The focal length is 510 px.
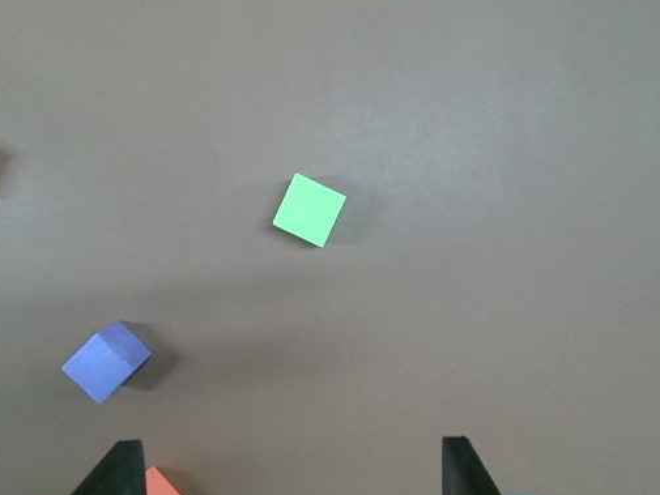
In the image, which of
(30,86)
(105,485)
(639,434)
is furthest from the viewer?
(639,434)

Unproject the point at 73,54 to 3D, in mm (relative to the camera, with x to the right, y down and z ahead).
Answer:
(-294, -222, 582)

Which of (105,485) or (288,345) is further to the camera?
(288,345)

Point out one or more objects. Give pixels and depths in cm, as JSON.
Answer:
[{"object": "green block", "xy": [310, 210], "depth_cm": 54.1}]

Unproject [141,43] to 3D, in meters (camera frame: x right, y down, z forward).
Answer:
(-0.215, -0.233, 0.581)

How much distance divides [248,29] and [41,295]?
1.318 feet

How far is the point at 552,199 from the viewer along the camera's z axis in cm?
59.8

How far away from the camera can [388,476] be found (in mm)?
628

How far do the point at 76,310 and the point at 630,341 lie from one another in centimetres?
67.7

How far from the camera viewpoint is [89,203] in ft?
1.96

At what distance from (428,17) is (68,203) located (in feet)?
1.54

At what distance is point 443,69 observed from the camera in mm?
585

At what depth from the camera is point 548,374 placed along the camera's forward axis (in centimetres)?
61.7

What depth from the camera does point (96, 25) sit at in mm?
580

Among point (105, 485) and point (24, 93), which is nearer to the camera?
point (105, 485)

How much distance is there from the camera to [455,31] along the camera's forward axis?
58.1 centimetres

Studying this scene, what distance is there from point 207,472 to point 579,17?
703 mm

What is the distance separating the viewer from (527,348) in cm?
61.4
